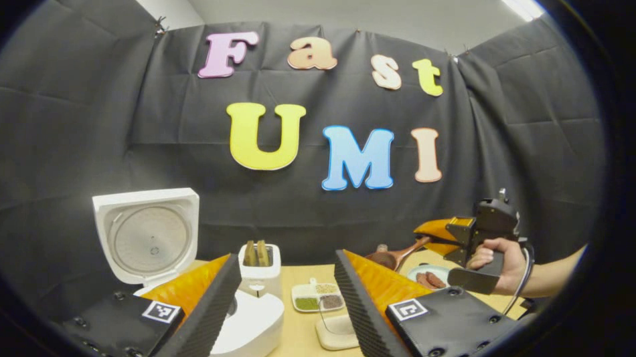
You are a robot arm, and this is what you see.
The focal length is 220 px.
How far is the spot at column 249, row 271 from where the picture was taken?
54.3 cm.
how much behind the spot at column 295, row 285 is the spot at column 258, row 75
16.6 cm.
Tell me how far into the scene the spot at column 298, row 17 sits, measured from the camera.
186.6 cm.
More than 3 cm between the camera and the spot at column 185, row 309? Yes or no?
Yes.
